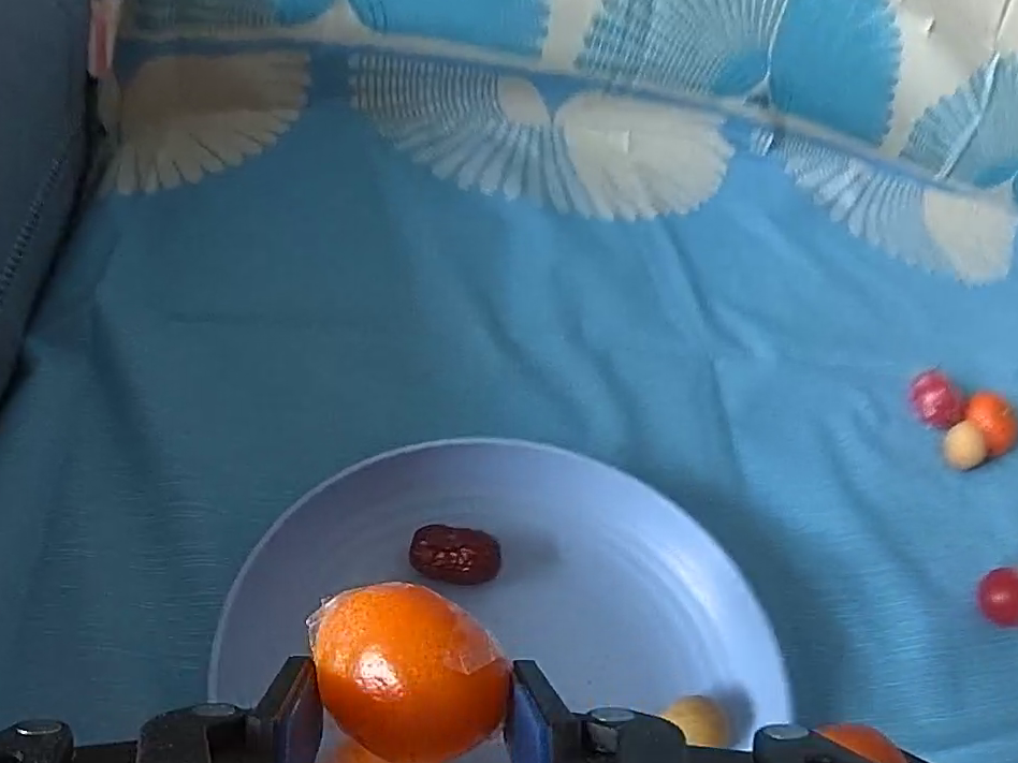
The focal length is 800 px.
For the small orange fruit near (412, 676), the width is 3.8 cm.
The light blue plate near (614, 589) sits 29.9 cm from the camera.
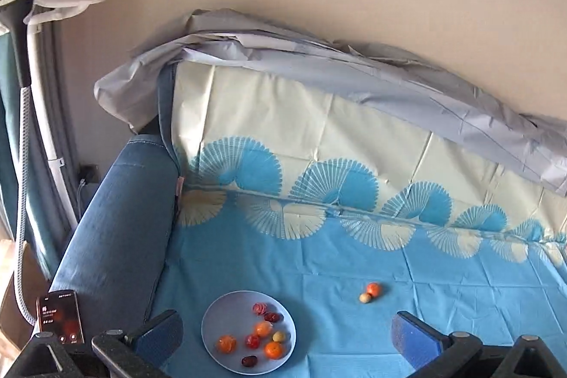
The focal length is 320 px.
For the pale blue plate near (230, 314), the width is 20.1 cm.
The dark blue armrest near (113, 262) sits 53.2 cm from the camera.
